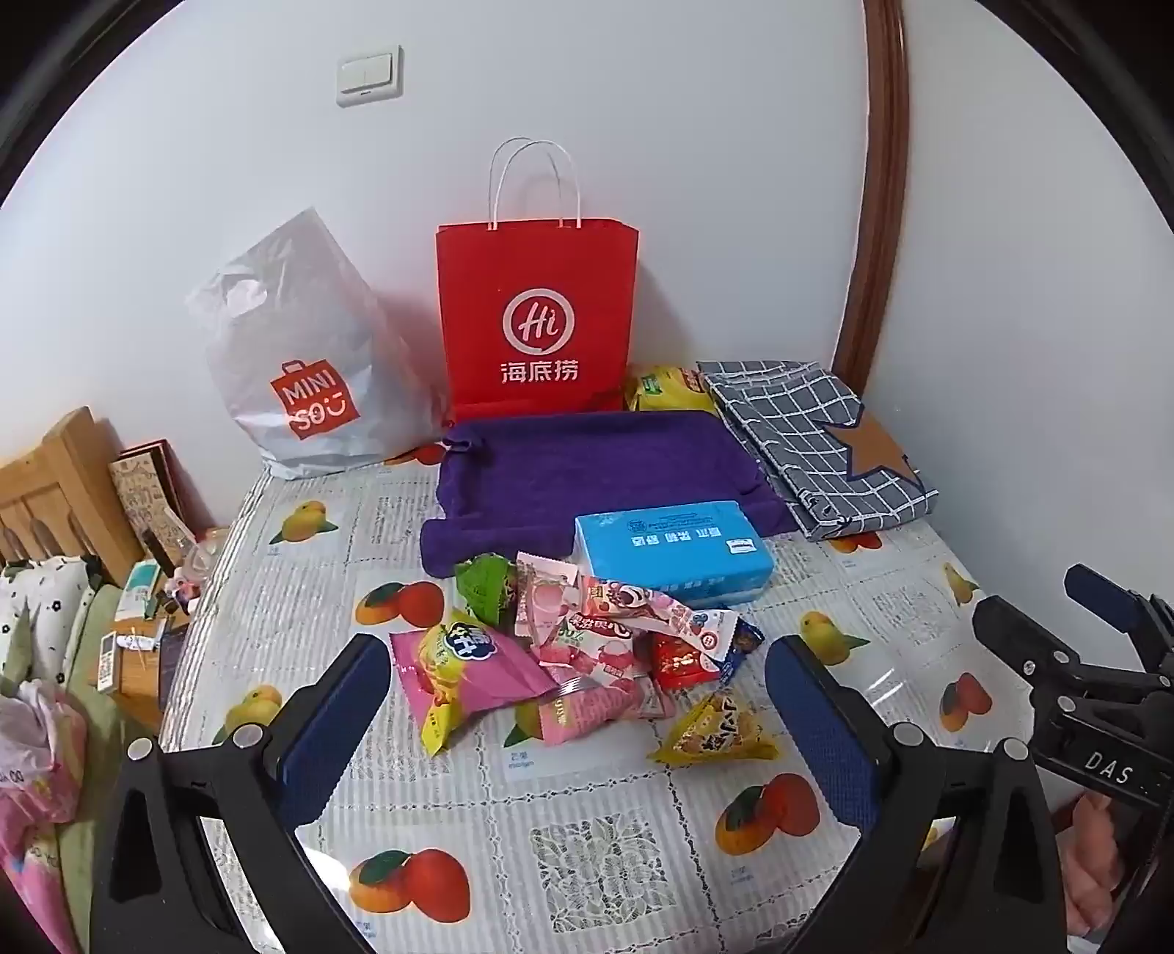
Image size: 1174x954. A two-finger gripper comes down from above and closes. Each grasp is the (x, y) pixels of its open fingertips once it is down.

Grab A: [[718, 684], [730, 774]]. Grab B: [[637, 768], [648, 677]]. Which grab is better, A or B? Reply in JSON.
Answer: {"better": "A", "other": "misses"}

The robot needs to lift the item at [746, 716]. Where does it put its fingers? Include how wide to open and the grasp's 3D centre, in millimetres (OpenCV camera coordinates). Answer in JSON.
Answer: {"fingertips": [[712, 691], [728, 768]], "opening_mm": 57, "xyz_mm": [91, 141, 258]}

